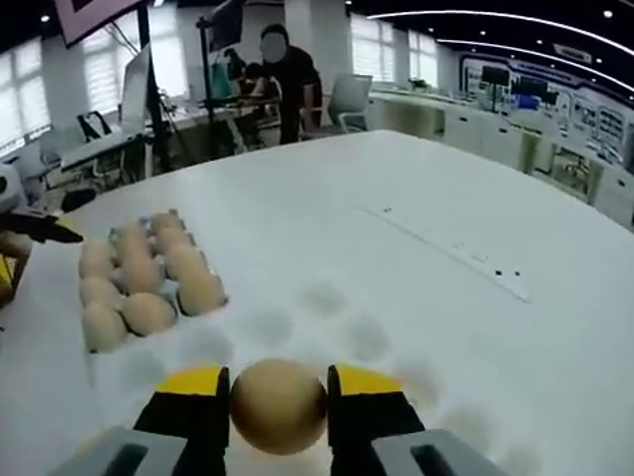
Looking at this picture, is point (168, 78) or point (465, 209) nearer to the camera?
point (465, 209)

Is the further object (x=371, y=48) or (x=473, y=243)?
(x=371, y=48)

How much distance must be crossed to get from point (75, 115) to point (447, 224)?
4592mm

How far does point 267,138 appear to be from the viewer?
8.952 feet

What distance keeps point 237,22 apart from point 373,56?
449.0 cm

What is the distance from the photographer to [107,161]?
1906mm

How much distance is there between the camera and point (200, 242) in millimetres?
368

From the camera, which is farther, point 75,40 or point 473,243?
point 75,40

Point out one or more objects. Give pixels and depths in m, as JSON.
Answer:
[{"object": "tan egg", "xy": [279, 405], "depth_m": 0.087}, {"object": "dimpled white tray", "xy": [381, 339], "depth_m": 0.213}]

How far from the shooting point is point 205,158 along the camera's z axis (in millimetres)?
2071

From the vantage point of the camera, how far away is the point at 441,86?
223.16 inches

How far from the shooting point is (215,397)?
0.08 meters

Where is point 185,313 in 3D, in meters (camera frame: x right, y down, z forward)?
(-0.113, 0.066, 0.221)

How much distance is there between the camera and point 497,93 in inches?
161.75

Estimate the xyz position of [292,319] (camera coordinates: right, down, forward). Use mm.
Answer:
(-19, 67, 226)

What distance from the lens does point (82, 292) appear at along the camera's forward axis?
0.20 metres

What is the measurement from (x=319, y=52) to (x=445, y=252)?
426.2 cm

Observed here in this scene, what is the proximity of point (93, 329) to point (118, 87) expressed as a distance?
174.92 inches
